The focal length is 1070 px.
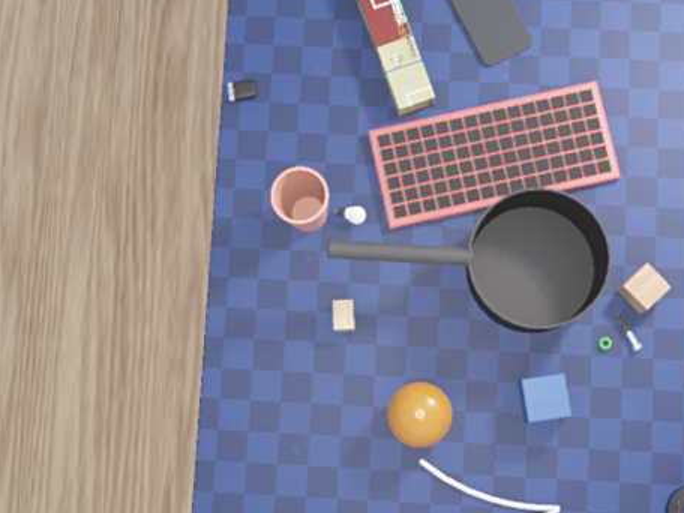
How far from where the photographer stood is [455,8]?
141.1cm

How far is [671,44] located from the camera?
1.392 m

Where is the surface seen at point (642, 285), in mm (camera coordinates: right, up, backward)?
(370, -36, -1305)

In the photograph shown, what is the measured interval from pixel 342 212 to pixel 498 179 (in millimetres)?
203

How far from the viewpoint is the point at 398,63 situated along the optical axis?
1371mm

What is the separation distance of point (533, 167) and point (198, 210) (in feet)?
3.243

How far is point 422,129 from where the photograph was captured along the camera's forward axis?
1.378 metres

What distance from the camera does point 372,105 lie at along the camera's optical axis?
140.4cm

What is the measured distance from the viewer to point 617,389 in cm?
132.8

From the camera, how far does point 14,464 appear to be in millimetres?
2136

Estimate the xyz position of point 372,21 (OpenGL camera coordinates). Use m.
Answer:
(0.040, 0.300, -1.382)

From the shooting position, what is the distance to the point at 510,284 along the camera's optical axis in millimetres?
1353

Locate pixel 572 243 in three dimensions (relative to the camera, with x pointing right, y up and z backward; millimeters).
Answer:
(294, 16, -1356)

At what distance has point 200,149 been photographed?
2213 millimetres

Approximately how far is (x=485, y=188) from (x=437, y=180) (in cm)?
6.2
